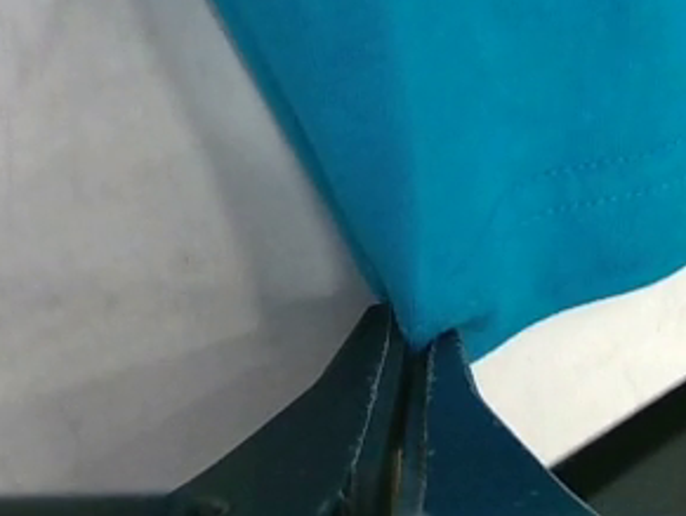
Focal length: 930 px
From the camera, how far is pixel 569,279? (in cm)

16.2cm

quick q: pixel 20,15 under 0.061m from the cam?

No

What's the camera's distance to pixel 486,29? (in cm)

13.8cm

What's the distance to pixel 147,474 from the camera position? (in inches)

5.6in

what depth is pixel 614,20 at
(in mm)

146mm

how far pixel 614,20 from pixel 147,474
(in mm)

102mm

